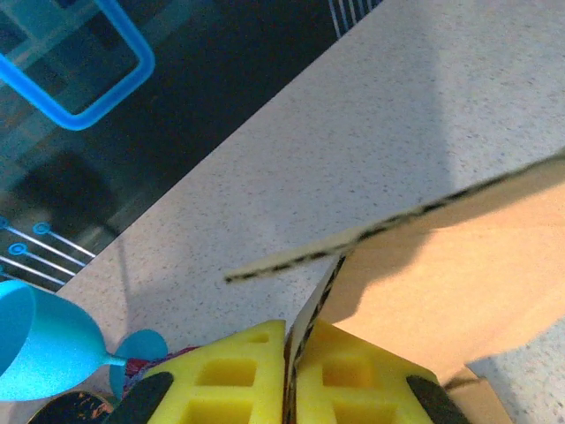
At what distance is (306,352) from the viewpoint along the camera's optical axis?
70 mm

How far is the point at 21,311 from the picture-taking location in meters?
0.25

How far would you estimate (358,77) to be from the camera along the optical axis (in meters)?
0.49

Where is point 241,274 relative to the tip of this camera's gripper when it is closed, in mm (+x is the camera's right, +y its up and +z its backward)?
(-47, -35, -290)

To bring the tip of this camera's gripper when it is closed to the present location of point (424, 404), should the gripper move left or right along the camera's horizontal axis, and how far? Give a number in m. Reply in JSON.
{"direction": "right", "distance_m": 0.021}

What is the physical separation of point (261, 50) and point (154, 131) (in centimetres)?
18.5

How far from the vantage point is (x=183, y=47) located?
40.9 cm

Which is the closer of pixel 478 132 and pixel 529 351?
pixel 529 351

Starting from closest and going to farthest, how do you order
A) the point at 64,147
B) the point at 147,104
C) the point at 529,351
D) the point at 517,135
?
the point at 529,351 < the point at 517,135 < the point at 64,147 < the point at 147,104

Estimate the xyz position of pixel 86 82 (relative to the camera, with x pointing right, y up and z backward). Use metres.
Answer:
(-0.212, 0.139, -0.368)

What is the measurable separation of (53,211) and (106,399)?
0.751 feet

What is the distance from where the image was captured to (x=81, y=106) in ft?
1.24

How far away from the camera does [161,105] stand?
1.417 ft

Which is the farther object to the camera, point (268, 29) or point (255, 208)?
point (268, 29)

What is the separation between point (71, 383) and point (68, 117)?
10.64 inches

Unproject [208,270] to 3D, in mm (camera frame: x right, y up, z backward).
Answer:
(-88, -70, -410)

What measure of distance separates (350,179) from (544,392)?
0.26 m

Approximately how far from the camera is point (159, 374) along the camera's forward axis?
63 mm

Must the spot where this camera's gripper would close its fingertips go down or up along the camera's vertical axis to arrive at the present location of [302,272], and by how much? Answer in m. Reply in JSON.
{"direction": "down", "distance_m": 0.031}

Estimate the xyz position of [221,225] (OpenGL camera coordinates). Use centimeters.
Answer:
(-7.8, -1.8, -43.9)

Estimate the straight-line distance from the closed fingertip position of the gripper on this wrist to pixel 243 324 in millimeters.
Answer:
284

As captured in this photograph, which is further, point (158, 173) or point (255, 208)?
point (158, 173)

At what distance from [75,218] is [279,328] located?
0.45 metres

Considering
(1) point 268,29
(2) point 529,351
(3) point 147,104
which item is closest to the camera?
(2) point 529,351

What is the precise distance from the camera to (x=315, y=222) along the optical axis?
1.293 feet

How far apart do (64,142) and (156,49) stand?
149mm

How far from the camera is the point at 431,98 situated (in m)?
0.43
